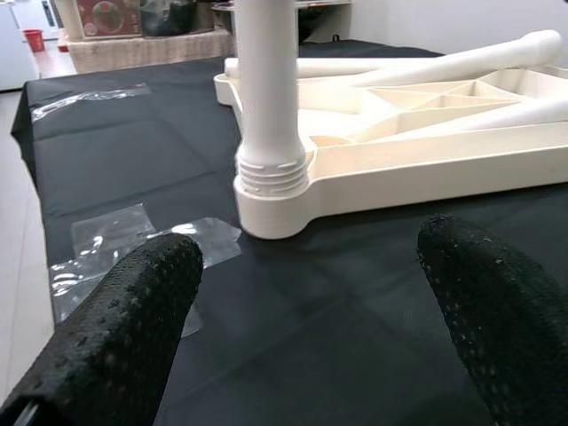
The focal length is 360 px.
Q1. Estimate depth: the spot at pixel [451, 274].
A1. approximately 8.4 centimetres

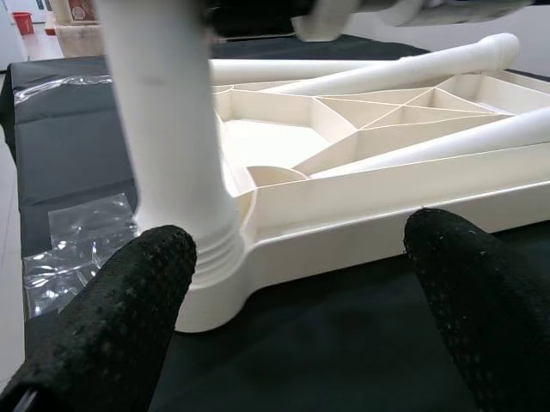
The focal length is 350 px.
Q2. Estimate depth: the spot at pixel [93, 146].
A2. approximately 34.1 centimetres

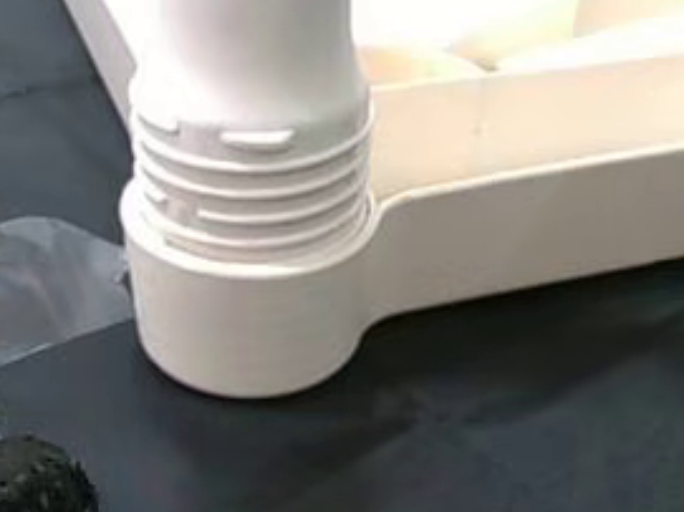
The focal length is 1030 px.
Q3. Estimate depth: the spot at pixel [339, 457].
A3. approximately 20.1 centimetres

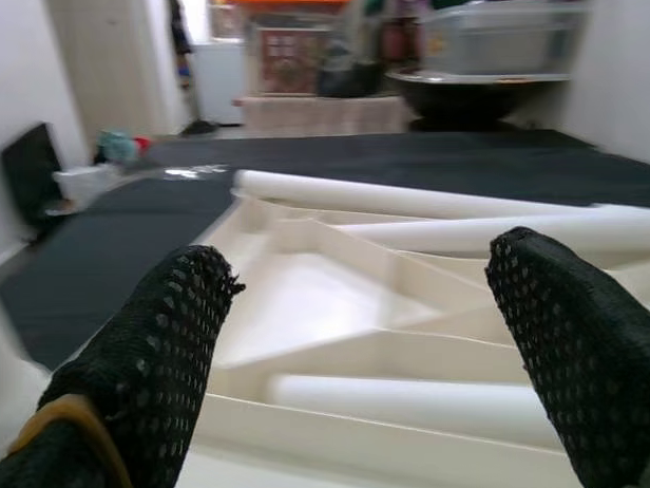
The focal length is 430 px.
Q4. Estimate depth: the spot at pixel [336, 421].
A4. approximately 18.6 centimetres

